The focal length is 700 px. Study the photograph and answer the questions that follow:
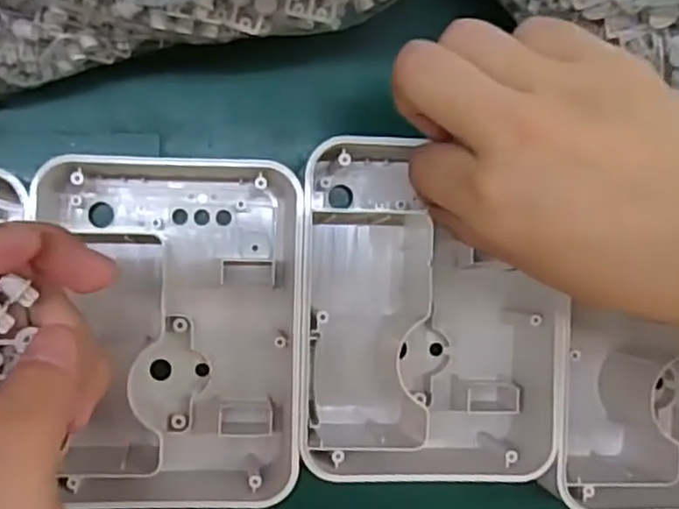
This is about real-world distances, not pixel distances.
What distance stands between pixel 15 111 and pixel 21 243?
0.483ft

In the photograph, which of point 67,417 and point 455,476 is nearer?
point 67,417

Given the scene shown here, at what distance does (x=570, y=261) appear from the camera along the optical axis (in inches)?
8.65

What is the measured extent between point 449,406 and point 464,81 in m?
0.141

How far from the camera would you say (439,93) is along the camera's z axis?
0.225 meters

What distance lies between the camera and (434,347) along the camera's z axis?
0.305 meters

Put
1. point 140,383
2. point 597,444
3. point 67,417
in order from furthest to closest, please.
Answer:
point 597,444
point 140,383
point 67,417

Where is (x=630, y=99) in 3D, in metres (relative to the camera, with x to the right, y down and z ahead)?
(0.086, -0.046, 0.220)

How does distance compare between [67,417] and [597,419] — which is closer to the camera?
[67,417]

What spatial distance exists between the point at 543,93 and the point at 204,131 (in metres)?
0.138

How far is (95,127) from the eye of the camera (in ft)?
0.923

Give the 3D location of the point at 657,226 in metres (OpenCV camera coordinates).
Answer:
(0.089, -0.008, 0.209)

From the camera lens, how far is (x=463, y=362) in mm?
304

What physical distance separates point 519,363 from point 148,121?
18.6 centimetres

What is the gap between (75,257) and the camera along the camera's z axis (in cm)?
16.7

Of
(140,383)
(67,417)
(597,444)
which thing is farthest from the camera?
(597,444)

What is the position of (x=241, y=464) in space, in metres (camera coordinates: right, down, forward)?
(-0.041, 0.087, 0.287)

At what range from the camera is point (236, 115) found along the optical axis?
0.294 metres

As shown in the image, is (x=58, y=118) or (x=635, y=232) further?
(x=58, y=118)

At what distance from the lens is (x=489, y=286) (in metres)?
0.309

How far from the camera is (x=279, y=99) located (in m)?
0.294

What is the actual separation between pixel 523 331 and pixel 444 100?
0.396ft

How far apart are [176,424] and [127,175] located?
0.102 meters
